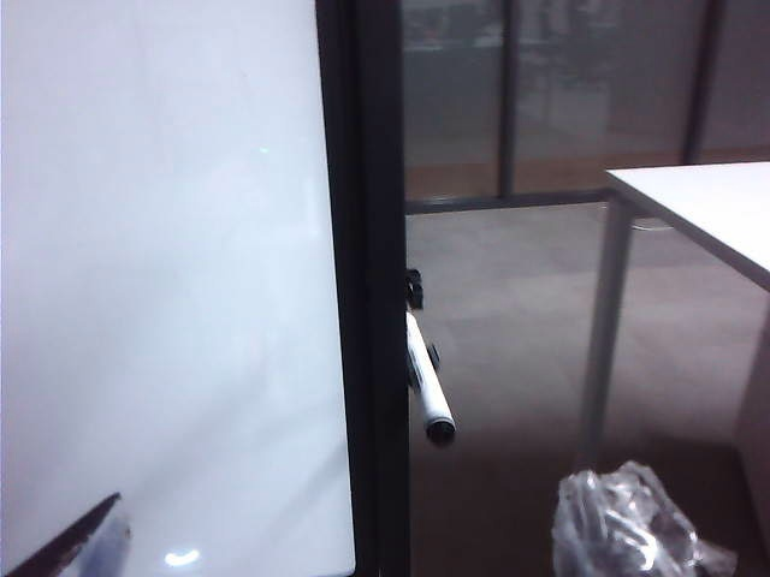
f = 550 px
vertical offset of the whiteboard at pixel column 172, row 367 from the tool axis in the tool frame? 12.0 cm down
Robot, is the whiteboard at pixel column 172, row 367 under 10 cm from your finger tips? no
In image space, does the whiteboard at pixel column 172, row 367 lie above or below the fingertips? above
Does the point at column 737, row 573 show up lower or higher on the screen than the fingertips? lower
